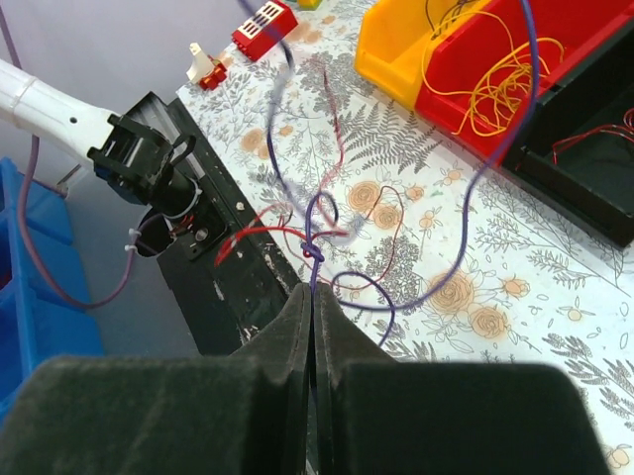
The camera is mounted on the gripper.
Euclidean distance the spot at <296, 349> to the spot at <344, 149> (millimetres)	425
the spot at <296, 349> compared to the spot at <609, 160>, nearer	spot at <296, 349>
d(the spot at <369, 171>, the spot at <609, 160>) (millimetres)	229
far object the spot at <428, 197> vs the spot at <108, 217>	spot at <108, 217>
